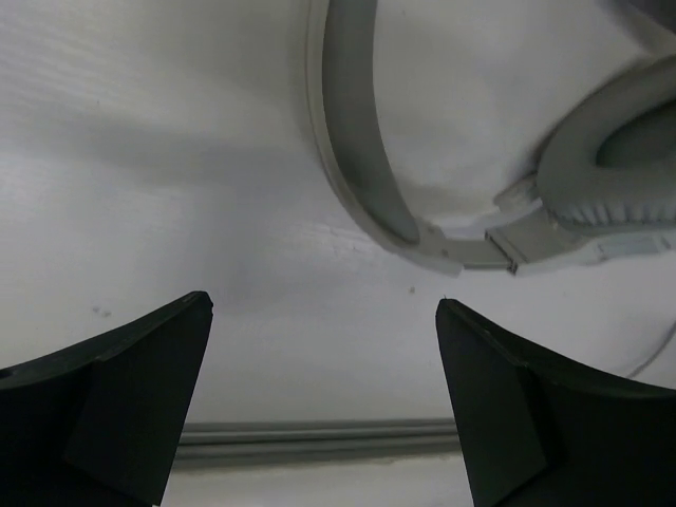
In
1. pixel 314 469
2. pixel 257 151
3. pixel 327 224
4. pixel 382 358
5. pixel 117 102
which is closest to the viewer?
pixel 117 102

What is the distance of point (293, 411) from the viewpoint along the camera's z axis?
0.941ft

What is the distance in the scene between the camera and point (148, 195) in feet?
0.601

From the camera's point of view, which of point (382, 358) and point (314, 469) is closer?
point (382, 358)

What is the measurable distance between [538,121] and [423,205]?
77mm

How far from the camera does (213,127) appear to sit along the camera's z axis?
0.580 feet

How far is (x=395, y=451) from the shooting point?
35.0 cm

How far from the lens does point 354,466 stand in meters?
0.334

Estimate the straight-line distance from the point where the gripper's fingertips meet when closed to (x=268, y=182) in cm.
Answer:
7.6

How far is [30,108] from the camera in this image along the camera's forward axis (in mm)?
154

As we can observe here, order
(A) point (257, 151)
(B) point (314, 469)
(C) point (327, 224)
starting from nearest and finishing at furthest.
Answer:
(A) point (257, 151), (C) point (327, 224), (B) point (314, 469)

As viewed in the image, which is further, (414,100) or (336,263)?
(336,263)

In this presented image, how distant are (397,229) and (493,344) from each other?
10.3cm

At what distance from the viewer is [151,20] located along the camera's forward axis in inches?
5.96

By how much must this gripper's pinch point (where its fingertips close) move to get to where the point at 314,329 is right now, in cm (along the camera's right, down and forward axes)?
(-0.8, 2.7, 10.3)

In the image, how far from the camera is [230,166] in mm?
188

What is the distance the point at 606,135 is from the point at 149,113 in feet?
0.708

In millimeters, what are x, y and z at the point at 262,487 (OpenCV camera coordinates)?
(-57, 173, 309)

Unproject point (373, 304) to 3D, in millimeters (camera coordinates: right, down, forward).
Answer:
(22, 29, 257)

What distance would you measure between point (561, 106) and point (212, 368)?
0.808ft

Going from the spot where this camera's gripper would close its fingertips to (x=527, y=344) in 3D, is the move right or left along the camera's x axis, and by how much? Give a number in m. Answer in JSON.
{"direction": "right", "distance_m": 0.051}

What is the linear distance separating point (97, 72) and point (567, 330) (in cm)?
35.6

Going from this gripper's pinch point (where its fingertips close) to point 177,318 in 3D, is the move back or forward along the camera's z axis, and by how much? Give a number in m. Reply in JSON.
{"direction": "back", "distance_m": 0.025}

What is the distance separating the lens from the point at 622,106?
0.690 ft

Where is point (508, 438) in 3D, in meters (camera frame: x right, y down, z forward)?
(0.036, 0.038, 0.087)

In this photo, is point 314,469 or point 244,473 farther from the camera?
point 314,469

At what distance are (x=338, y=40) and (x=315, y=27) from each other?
1.1 cm
